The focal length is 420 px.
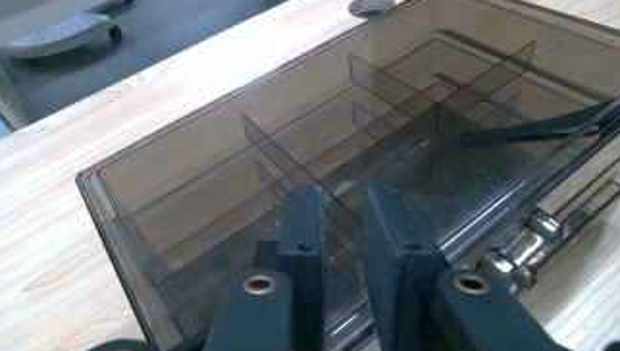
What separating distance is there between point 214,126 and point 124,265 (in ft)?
0.284

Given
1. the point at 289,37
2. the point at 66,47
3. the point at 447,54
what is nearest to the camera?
the point at 447,54

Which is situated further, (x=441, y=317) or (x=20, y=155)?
(x=20, y=155)

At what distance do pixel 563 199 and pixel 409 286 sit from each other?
0.120 metres

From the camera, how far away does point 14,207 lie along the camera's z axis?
12.22 inches

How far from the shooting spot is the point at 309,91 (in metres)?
0.231

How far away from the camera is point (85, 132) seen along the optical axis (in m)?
0.362

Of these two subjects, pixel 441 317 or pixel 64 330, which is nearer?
pixel 441 317

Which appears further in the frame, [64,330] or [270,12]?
[270,12]

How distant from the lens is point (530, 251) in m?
0.146

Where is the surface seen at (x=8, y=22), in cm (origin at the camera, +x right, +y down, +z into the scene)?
(-81.5, -41.4, 112.0)

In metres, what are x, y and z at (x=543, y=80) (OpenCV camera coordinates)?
(0.125, -0.051, 0.228)

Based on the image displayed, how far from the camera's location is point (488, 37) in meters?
0.246

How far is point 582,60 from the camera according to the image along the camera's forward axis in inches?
8.19

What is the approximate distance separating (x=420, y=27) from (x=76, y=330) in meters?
0.274

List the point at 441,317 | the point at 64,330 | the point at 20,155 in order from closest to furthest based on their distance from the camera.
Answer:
the point at 441,317 < the point at 64,330 < the point at 20,155

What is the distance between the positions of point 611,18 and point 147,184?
417 mm

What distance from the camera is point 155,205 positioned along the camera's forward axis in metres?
0.203

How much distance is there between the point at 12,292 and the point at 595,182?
334 mm

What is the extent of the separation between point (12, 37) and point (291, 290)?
4.610ft

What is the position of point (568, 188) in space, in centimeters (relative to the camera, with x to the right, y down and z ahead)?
(9.7, 0.5, 15.9)

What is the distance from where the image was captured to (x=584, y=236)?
241 mm

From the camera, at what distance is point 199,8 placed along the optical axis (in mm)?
1764
